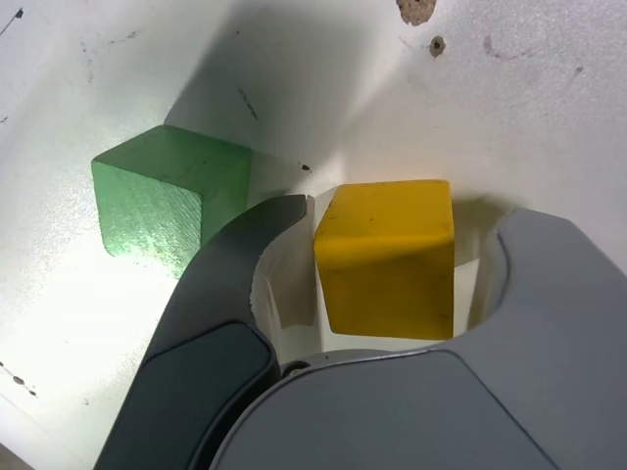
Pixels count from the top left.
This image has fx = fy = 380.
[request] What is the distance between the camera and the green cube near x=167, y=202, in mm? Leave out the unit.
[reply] 122
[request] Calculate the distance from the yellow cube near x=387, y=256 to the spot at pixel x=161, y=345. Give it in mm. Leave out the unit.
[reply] 62
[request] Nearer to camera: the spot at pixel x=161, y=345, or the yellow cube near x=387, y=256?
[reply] spot at pixel x=161, y=345
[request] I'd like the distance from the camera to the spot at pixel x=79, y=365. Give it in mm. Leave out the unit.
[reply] 276
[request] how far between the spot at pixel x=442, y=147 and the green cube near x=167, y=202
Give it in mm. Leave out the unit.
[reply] 92
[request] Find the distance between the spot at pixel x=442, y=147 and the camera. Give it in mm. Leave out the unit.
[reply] 128
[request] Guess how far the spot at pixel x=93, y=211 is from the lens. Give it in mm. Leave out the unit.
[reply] 189
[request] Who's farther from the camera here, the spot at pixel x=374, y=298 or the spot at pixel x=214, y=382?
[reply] spot at pixel x=374, y=298
